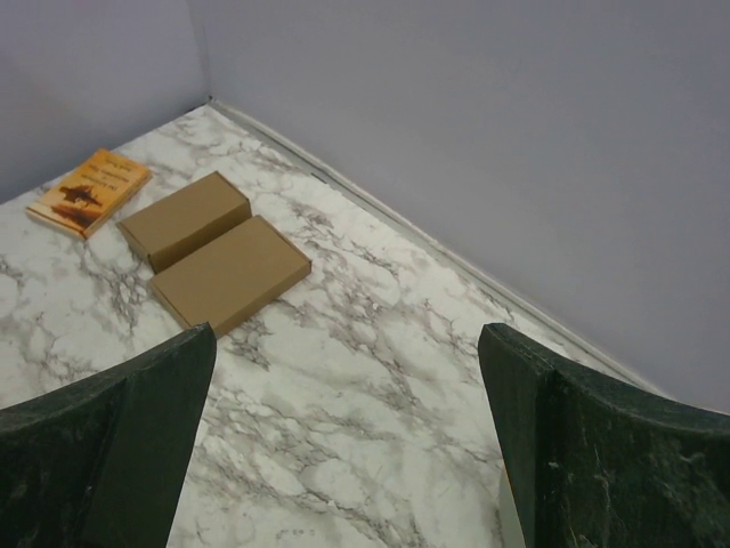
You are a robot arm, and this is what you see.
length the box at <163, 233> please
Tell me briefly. Lengthwise, the box at <163, 233> comes in at around 0.184 meters.
